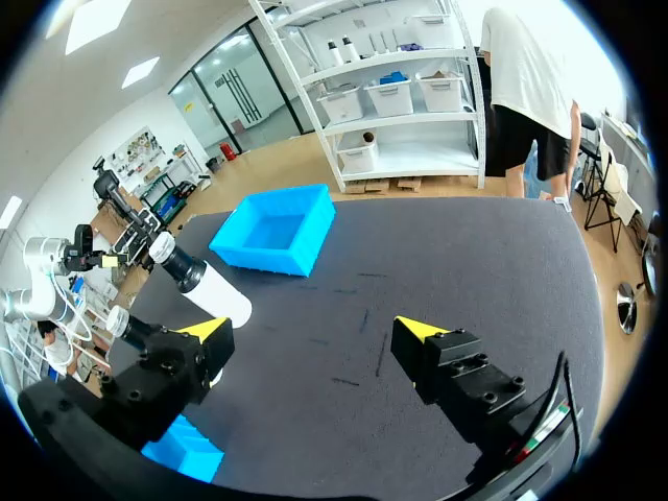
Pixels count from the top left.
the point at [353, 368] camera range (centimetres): 24.5
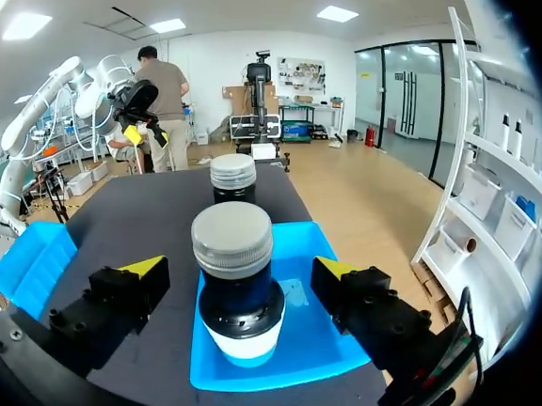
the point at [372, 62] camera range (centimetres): 310.1
